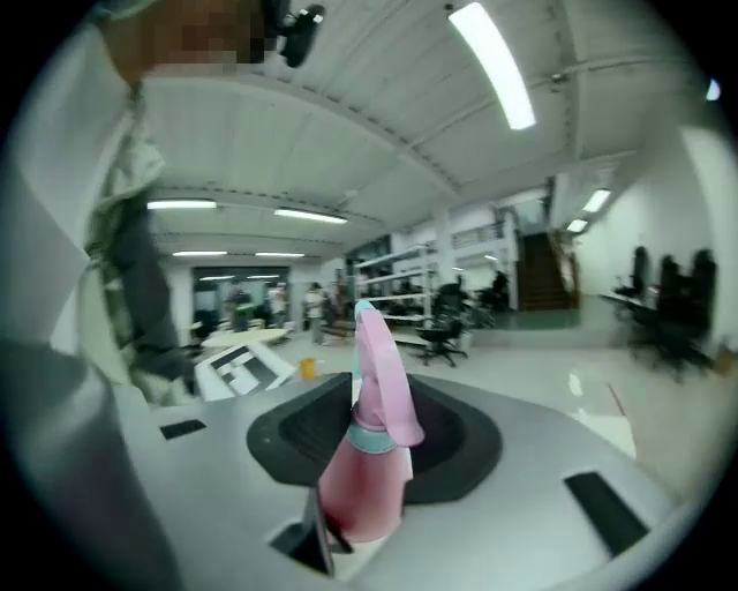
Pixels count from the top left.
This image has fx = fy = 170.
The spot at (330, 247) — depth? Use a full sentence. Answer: The spot at (330, 247) is at a depth of 4.72 m.
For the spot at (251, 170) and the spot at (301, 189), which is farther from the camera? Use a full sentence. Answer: Of the pair the spot at (251, 170) and the spot at (301, 189), the one farther out is the spot at (301, 189).
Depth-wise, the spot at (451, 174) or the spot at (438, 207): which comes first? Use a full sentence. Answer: Between the spot at (451, 174) and the spot at (438, 207), the one that comes first in depth is the spot at (451, 174).
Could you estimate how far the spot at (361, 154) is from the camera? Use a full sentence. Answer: The camera's distance to the spot at (361, 154) comes out to 1.88 m.
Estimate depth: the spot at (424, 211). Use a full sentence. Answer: The spot at (424, 211) has a depth from the camera of 3.19 m.
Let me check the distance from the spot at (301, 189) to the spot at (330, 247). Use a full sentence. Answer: distance from the spot at (301, 189) to the spot at (330, 247) is roughly 2.28 m
